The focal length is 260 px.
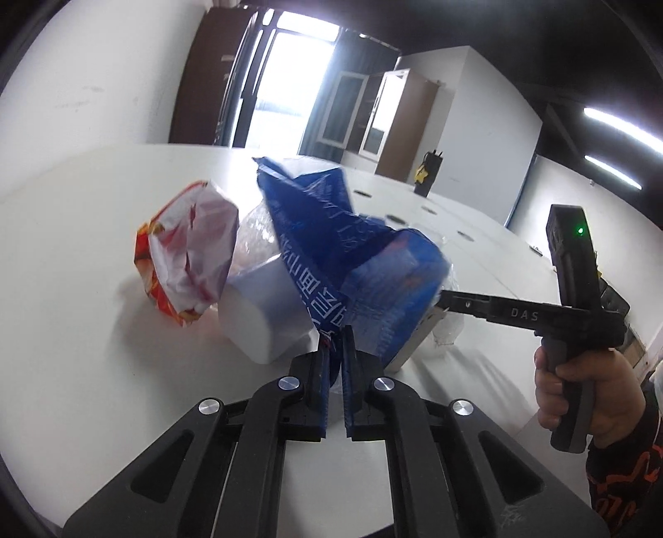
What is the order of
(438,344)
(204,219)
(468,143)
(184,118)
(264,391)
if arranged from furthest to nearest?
(468,143)
(184,118)
(438,344)
(204,219)
(264,391)

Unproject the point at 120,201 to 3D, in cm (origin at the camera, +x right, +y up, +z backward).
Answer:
(-35.5, 12.0, -29.8)

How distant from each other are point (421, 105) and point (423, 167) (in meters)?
1.69

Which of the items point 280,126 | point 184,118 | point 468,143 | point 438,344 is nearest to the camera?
point 438,344

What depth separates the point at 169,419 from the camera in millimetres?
108

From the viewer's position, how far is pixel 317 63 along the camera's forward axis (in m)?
2.57

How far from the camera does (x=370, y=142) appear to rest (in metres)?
2.53

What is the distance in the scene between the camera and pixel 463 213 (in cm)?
111.6

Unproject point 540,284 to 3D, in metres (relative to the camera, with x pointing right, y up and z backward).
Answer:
(0.634, -0.032, -0.591)

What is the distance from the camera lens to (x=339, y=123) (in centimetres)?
291.0

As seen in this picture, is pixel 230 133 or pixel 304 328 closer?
pixel 304 328

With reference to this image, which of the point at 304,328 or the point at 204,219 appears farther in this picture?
the point at 304,328

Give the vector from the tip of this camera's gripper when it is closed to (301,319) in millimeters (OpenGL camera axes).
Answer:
(-21, 5, -34)

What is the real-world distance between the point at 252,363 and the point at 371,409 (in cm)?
11.9

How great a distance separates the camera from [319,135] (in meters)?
3.00

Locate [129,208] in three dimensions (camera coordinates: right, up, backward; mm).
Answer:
(-313, 100, -288)

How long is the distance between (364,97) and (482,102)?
1.45 m

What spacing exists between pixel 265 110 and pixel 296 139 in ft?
2.05

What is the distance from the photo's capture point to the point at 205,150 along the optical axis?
0.78 metres

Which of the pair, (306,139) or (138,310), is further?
(306,139)

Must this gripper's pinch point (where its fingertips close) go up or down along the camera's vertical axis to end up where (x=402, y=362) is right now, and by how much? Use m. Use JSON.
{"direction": "down", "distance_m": 0.037}

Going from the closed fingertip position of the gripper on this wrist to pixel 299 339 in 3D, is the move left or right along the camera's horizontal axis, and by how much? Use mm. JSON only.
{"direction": "left", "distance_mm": 27}

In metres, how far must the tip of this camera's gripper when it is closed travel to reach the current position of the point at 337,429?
0.07

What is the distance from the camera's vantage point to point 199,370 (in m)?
0.14

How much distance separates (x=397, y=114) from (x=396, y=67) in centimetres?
141.6

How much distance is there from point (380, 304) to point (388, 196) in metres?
0.76

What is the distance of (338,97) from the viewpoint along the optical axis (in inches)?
106.96
